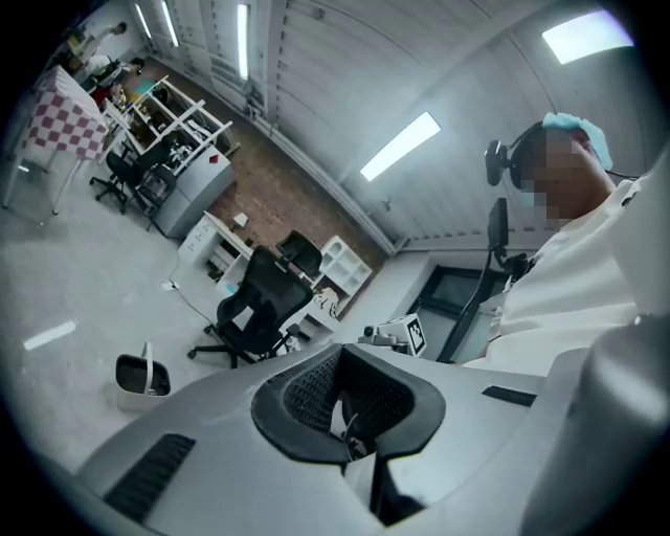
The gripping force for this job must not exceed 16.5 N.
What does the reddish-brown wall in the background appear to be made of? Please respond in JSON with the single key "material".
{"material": "brick"}

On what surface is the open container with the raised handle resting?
The container is resting on the floor.

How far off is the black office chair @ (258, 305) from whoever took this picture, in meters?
Approx. 1.00 m.

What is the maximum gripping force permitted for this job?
The maximum permitted gripping force is 16.5 N.

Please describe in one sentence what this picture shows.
The picture is a tilted wide-angle view of an indoor workspace with office chairs, desks and shelving, with a person in a white top and head-mounted gear at the right and a smooth grey device in the foreground.

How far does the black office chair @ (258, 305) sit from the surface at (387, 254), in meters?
Approx. 3.02 m.

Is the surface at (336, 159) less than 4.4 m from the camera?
Yes.

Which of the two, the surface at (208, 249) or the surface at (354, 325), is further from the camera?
The surface at (354, 325).

